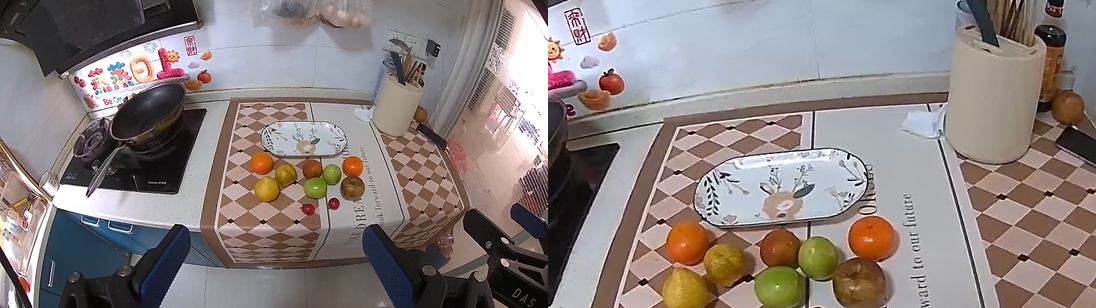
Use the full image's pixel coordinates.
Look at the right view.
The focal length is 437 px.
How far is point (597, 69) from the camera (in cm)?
76.2
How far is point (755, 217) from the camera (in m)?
0.65
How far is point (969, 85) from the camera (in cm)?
63.3
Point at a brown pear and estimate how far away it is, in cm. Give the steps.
Pixel: (860, 283)
Endpoints: (833, 291), (888, 280)
Size in the image = √((888 - 833)² + (291 - 280)²) = 56 px
Actual size ≈ 6.7 cm
Depth = focal length × actual size / size in the image = 437 × 6.7 / 56 = 52.3 cm
